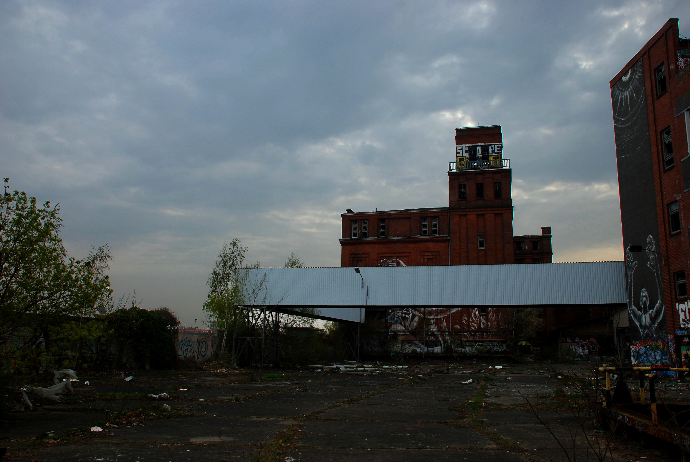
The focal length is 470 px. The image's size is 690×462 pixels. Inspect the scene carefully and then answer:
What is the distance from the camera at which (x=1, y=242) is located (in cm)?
904

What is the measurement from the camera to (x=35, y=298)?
30.1 ft

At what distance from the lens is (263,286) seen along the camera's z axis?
3009 cm

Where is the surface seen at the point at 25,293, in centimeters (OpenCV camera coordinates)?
(-620, 121, 913)

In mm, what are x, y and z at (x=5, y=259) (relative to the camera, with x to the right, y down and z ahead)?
(-6495, 536, 8992)

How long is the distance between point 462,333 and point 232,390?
116 feet

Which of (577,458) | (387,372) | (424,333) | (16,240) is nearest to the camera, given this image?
(577,458)

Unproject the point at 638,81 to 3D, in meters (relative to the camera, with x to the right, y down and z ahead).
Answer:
(14.60, -7.41, 23.38)

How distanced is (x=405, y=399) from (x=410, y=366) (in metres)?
19.7

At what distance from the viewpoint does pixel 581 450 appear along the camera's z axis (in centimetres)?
609

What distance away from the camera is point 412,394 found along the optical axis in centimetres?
1395

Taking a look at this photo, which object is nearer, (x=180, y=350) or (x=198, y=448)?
(x=198, y=448)

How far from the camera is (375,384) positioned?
17.6 m

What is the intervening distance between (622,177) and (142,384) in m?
24.5

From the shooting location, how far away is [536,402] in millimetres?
11477

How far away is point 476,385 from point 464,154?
128 feet

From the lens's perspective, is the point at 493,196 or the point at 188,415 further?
the point at 493,196

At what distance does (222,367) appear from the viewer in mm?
26797

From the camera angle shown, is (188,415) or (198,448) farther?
(188,415)

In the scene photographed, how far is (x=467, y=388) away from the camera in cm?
1600

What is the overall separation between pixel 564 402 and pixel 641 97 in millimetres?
18818

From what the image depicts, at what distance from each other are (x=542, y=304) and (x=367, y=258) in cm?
2790

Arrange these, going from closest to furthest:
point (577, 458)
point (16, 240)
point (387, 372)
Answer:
1. point (577, 458)
2. point (16, 240)
3. point (387, 372)
